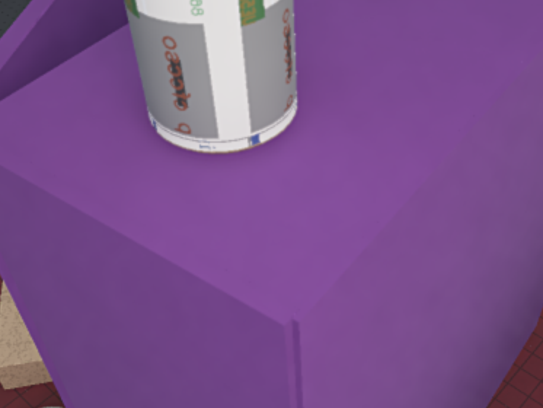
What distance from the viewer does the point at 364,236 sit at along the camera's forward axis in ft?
1.013

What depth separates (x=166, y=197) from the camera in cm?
33.4

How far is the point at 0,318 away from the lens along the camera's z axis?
0.921m

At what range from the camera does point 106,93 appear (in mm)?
395

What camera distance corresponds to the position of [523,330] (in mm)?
830

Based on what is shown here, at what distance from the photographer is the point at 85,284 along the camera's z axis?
382 millimetres

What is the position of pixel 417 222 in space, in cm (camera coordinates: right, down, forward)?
(6.9, 0.9, 34.7)

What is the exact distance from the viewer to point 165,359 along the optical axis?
37.5cm

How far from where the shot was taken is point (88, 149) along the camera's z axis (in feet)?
1.187

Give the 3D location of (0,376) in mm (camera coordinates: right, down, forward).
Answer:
(-321, 205, 880)

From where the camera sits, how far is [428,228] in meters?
0.366
